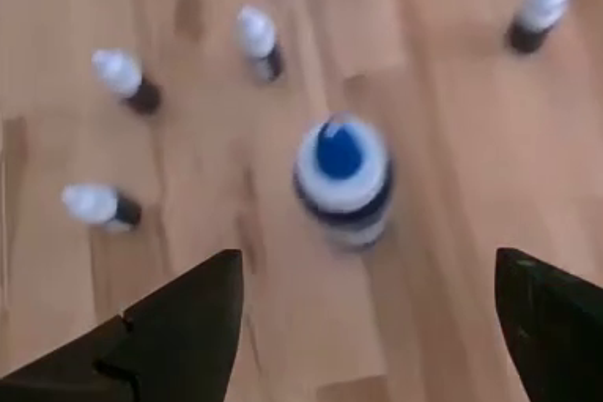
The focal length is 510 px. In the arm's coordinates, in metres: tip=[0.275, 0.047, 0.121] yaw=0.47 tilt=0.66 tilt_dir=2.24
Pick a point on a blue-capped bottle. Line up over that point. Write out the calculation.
Blue-capped bottle: pixel (344, 182)
Spot straight below the gripper: (393, 304)
Gap right in the image ≈ -0.011 m
Gap up in the image ≈ 0.030 m
Image right, in the arm's axes = (cos(yaw), sin(yaw)) = (cos(0.47), sin(0.47)) = (0.892, 0.453)
Image up, in the arm's axes = (-sin(yaw), cos(yaw)) = (-0.453, 0.892)
Move = gap right × image right + gap up × image up = -0.011 × (0.892, 0.453) + 0.030 × (-0.453, 0.892) = (-0.023, 0.022) m
Goal = tip + move = (0.275, 0.047) + (-0.023, 0.022) = (0.252, 0.069) m
Length of the move = √((-0.023)² + 0.022²) = 0.032 m
Lined up to begin with (within 0.02 m)? 0.032 ≥ 0.02, so no
